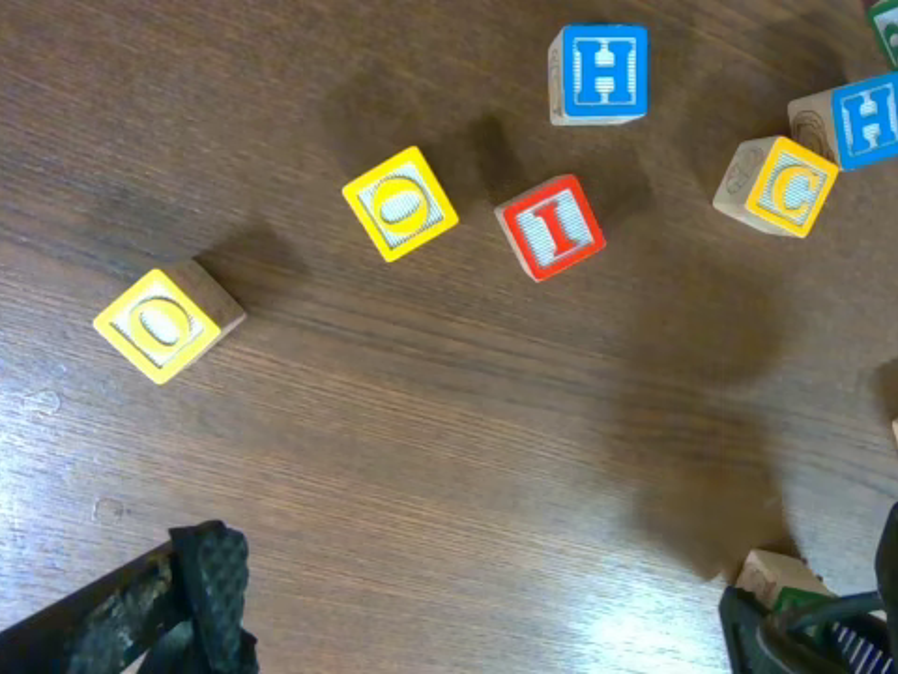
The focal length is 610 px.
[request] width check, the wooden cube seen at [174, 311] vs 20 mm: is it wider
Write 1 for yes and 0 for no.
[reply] 1
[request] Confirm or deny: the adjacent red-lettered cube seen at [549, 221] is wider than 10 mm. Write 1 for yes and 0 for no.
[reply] 1
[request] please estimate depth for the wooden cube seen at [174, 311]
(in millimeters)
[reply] approximately 209 mm
